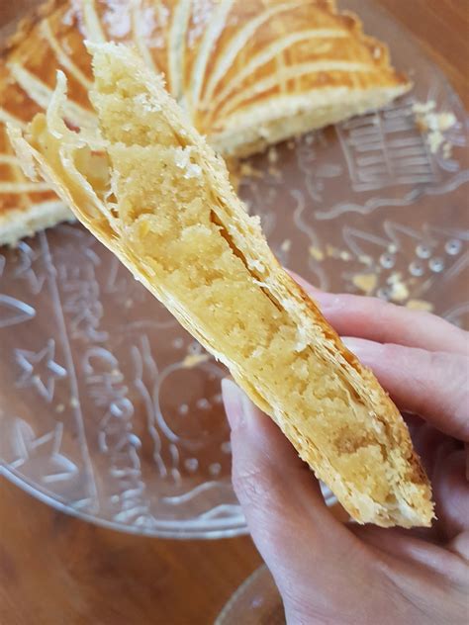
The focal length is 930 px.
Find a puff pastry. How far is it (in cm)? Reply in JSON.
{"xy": [224, 281], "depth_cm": 20.4}
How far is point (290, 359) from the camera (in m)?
0.209
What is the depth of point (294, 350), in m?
0.208
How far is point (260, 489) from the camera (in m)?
0.231
